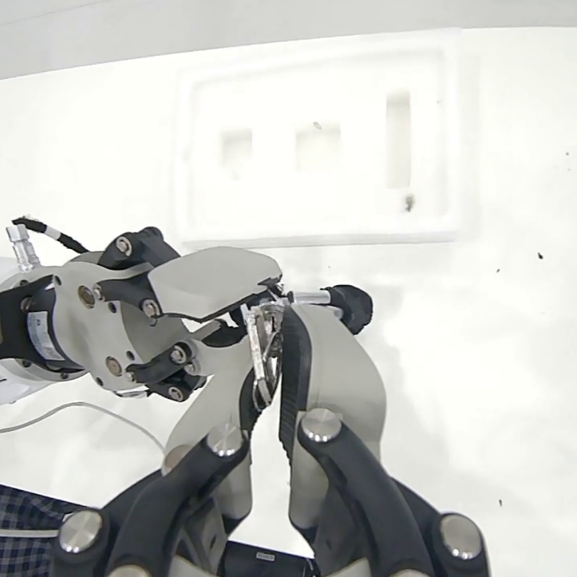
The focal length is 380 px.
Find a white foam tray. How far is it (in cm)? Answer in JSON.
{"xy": [328, 215], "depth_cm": 40.0}
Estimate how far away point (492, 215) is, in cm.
39.2
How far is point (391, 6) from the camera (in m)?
0.976
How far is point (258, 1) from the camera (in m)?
1.060
